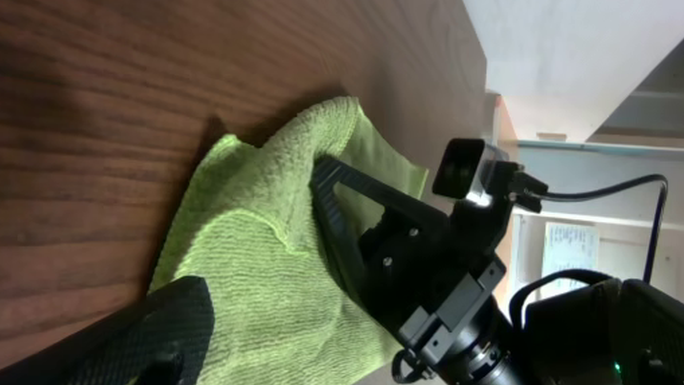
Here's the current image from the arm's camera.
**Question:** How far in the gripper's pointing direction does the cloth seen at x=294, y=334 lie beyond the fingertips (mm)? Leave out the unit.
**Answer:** 81

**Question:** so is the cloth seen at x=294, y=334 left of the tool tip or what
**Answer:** Yep.

